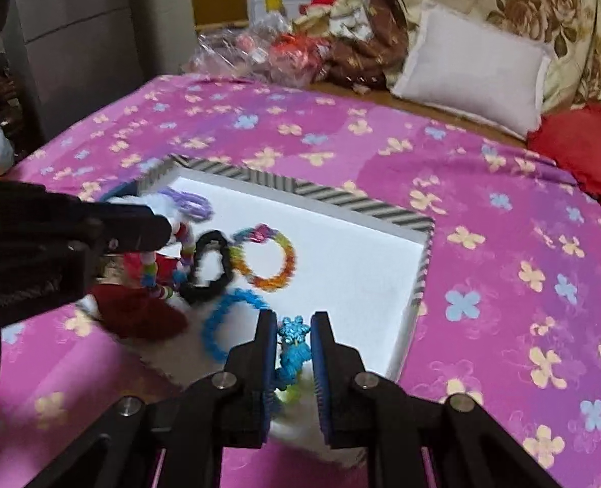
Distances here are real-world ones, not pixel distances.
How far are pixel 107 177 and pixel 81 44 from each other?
1.037 m

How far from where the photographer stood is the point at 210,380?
0.251ft

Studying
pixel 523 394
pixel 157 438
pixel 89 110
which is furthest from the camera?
pixel 89 110

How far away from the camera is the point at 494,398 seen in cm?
18.3

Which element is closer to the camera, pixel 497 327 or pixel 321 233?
pixel 497 327

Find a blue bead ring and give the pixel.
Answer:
[229, 317]

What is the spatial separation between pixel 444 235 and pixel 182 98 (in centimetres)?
65.4

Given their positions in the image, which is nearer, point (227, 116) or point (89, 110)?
point (227, 116)

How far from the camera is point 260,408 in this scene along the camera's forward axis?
0.237 feet

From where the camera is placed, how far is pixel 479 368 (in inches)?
8.02

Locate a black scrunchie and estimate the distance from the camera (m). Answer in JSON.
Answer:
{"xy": [207, 266], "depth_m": 0.283}

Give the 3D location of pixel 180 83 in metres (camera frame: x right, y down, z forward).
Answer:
(-0.326, -0.441, 0.724)

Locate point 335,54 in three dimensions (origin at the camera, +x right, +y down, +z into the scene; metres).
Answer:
(0.104, -0.532, 0.752)

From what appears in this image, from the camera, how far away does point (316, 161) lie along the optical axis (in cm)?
39.2

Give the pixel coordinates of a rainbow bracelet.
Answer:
[266,264]

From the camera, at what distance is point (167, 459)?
49mm

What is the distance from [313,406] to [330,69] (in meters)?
0.853

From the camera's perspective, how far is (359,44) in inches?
28.13

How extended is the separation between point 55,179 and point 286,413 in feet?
1.830

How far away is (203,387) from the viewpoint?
74 millimetres
